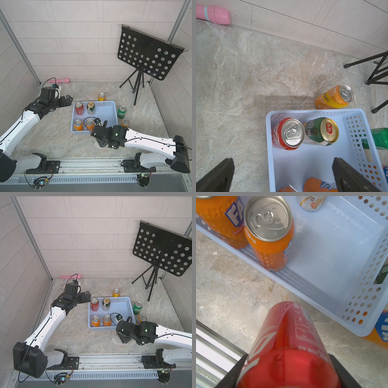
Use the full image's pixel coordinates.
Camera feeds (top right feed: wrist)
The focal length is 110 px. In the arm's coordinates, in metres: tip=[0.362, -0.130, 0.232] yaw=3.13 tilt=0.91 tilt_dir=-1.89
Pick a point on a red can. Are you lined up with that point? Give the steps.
Red can: at (287, 133)
Where the gripper would land if lowered straight down: (254, 151)
Error right in the picture ≈ 0.048 m
Error up in the picture ≈ 0.035 m
Picture right, in the arm's axes = (cos(yaw), sin(yaw)) = (cos(3.13), sin(3.13)) = (-1.000, 0.012)
Picture up, in the arm's axes = (-sin(yaw), cos(yaw)) = (-0.012, -1.000)
Move = error right × picture right + error up × picture up = 0.048 × (-1.000, 0.012) + 0.035 × (-0.012, -1.000) = (-0.048, -0.034) m
New position = tip + move = (0.362, -0.130) + (-0.048, -0.034) = (0.314, -0.164) m
Distance to move = √((-0.048)² + (-0.034)²) = 0.059 m
Lined up (within 0.02 m)? 0.059 ≥ 0.02, so no
